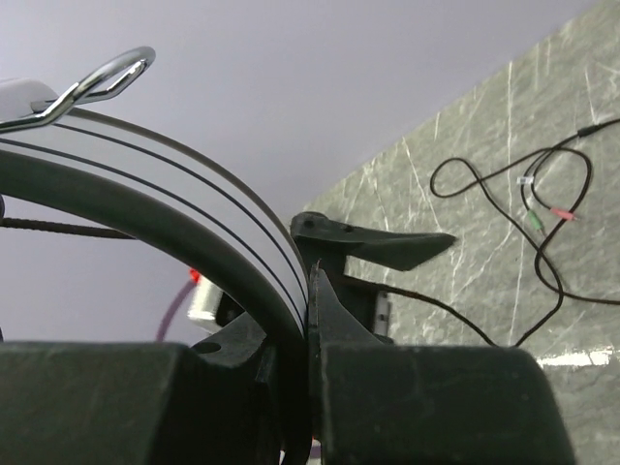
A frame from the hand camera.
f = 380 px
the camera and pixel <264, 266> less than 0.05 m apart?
no
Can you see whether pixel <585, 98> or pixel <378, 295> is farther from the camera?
The more distant is pixel <585, 98>.
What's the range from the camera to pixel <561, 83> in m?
Approximately 0.57 m.
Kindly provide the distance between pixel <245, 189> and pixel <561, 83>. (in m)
My estimate is 0.65 m.
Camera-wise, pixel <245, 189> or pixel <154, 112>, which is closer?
Looks like pixel <245, 189>.
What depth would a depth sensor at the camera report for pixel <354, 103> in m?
0.75 m.
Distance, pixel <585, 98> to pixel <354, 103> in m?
About 0.38 m, straight-line.
